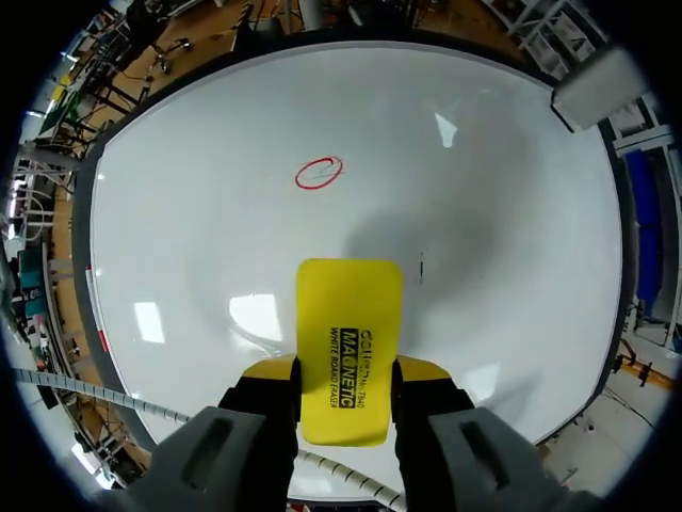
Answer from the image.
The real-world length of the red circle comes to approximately 4 cm.
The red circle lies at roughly 16 cm from the camera.
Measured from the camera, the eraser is 9 cm away.
